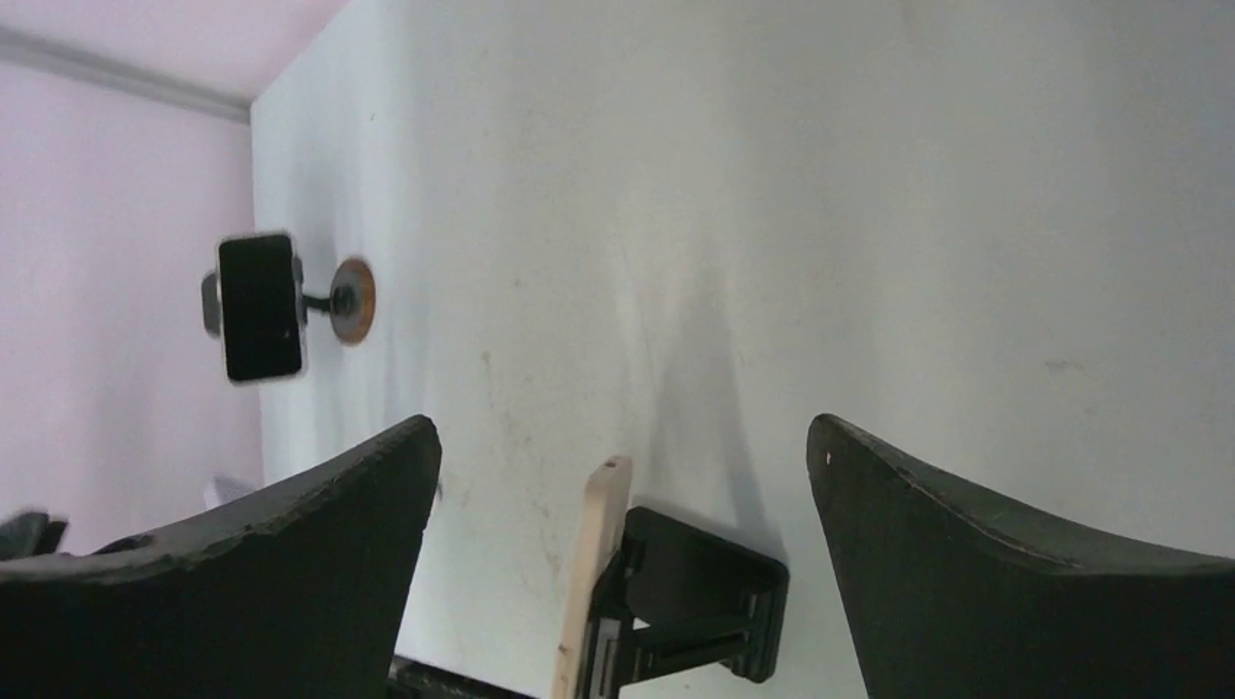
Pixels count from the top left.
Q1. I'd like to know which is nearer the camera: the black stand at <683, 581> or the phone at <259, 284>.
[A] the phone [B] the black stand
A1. B

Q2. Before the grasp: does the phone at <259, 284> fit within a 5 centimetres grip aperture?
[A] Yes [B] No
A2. B

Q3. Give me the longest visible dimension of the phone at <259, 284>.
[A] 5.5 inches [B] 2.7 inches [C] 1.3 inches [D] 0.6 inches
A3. A

